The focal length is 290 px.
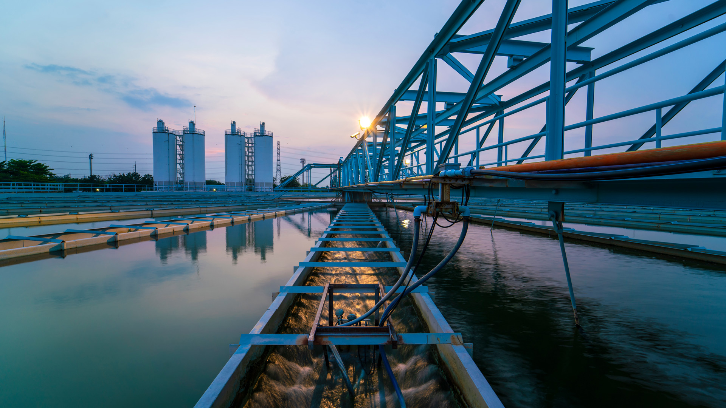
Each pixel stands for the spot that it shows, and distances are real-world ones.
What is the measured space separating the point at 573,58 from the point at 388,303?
6046 millimetres

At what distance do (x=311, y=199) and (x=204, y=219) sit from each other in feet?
74.2

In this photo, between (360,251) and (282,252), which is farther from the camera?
(282,252)

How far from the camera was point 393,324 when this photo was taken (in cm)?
371

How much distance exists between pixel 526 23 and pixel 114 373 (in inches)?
285

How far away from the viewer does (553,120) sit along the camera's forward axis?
2.79m

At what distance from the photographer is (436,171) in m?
3.16

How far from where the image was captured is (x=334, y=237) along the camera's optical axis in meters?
7.31

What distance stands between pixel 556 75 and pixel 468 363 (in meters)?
2.68

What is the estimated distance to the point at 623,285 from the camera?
200 inches

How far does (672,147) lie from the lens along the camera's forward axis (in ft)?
4.52

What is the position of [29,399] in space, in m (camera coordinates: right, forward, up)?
(-2.82, 2.44, -1.66)

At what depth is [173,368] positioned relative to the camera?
9.57 ft

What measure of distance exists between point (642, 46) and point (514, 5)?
2.95 meters

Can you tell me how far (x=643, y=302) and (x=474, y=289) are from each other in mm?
2400

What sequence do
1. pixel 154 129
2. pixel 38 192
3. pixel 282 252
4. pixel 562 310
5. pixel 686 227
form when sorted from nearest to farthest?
pixel 562 310
pixel 282 252
pixel 686 227
pixel 38 192
pixel 154 129

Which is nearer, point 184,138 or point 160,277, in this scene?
point 160,277

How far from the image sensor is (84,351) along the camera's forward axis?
10.2 ft

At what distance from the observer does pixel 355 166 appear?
63.2 ft

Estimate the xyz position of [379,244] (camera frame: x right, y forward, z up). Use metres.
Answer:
(0.41, 7.12, -1.01)

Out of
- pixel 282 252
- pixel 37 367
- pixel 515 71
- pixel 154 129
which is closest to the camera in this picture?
pixel 37 367

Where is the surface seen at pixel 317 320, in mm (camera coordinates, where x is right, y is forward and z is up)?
(-399, 2508, -1012)

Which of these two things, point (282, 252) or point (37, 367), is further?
point (282, 252)
